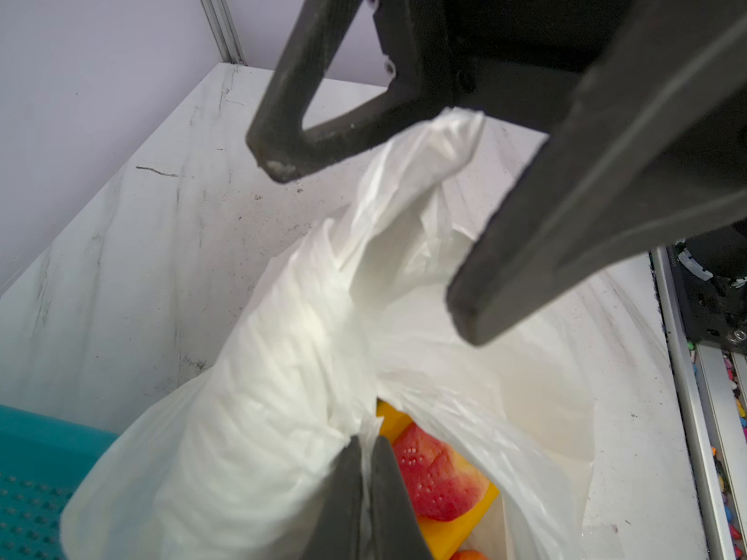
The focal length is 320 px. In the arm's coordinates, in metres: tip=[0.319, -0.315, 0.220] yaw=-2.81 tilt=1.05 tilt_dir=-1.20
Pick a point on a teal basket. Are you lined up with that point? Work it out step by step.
Teal basket: at (12, 461)
Spot straight below the gripper: (382, 485)
Gap right in the image ≈ -0.317 m
Gap up in the image ≈ 0.018 m
Image right, in the arm's axes = (cos(yaw), sin(yaw)) = (cos(-2.81), sin(-2.81)) = (-0.946, -0.326)
Image up, in the arm's axes = (-sin(yaw), cos(yaw)) = (0.326, -0.946)
Move = gap right × image right + gap up × image up = -0.317 × (-0.946, -0.326) + 0.018 × (0.326, -0.946) = (0.306, 0.086) m
Target = tip + move = (0.319, -0.315) + (0.306, 0.086) = (0.625, -0.229) m
Length of the move = √(0.306² + 0.086²) = 0.318 m
Lined up (within 0.02 m)? 0.318 ≥ 0.02, so no
